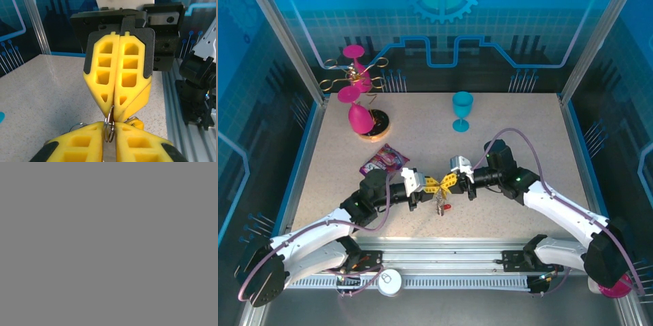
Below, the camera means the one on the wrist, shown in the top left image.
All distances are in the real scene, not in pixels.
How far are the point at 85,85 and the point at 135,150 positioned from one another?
0.47 meters

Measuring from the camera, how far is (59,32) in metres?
0.76

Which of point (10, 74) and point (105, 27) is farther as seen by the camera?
point (10, 74)

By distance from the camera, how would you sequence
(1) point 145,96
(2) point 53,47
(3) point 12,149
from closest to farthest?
(1) point 145,96
(3) point 12,149
(2) point 53,47

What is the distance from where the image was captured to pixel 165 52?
5.26 inches

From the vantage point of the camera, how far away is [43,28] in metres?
0.77

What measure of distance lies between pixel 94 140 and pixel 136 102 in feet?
0.13

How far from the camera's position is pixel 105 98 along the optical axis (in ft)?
0.30

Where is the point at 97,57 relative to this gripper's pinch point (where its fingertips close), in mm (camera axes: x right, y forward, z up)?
(-9, 6, 52)

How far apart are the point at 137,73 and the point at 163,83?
45.0cm

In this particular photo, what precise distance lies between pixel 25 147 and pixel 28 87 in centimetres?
27.5

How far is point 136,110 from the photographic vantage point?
0.324 ft

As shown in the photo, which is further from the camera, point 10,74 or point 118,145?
point 10,74

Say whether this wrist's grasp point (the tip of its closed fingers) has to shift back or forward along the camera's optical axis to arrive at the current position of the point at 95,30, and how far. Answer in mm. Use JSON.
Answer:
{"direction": "forward", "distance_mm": 30}

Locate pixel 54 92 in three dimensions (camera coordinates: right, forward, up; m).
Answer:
(-0.197, 0.485, -0.044)

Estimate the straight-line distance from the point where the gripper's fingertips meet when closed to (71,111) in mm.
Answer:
336

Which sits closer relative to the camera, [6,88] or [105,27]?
[105,27]

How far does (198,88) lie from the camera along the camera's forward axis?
0.36 m

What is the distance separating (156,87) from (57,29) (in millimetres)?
632

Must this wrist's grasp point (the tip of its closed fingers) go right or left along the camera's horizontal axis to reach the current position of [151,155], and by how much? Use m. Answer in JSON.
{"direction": "right", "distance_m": 0.018}

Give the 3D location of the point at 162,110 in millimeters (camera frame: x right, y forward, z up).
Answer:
(160, 386, -88)

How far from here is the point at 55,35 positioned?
0.78 meters

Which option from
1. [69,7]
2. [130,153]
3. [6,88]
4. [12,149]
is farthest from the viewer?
[69,7]

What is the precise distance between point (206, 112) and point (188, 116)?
0.06m

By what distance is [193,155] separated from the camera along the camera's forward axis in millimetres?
281

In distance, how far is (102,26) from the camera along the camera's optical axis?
11.5 cm

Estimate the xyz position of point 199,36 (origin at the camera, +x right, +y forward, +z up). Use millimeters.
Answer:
(408, 578, 195)
